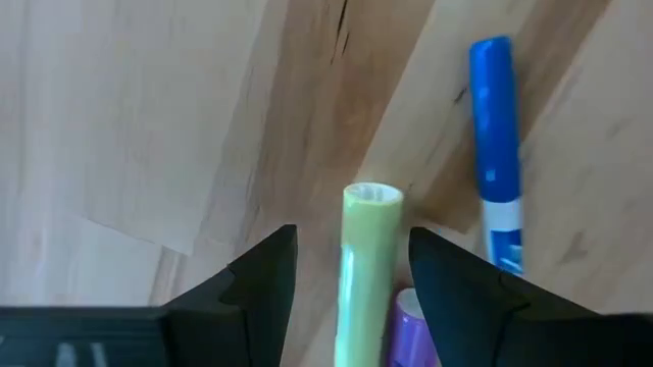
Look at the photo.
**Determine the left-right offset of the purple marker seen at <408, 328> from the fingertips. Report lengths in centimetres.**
1.8 centimetres to the right

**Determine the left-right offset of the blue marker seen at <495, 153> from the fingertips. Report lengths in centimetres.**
3.7 centimetres to the right

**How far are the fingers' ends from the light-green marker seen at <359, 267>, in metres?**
0.008 metres

